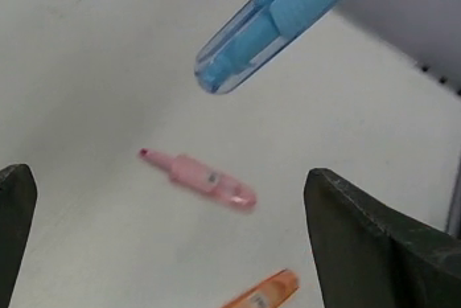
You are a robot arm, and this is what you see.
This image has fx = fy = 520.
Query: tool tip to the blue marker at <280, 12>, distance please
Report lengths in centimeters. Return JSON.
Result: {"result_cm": 8.1}
